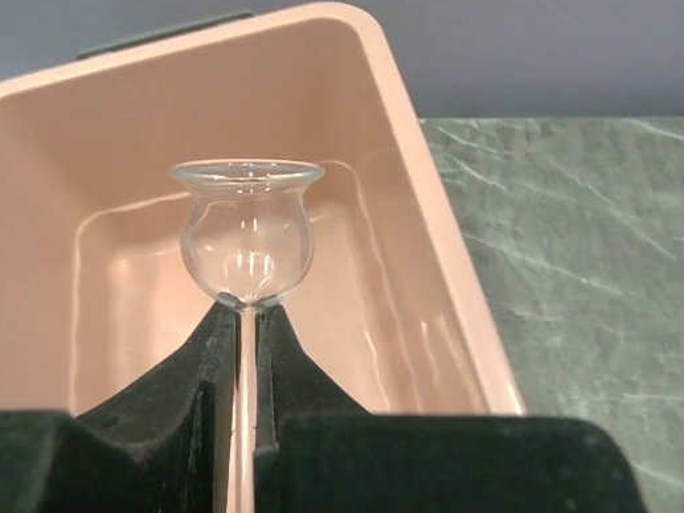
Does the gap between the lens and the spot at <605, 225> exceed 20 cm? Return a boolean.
True
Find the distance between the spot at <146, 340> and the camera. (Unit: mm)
I'd say 343 mm.
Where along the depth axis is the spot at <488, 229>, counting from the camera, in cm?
Approximately 37.7 cm.
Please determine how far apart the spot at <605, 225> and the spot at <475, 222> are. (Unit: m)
Just about 0.076 m.
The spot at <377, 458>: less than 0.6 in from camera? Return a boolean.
False
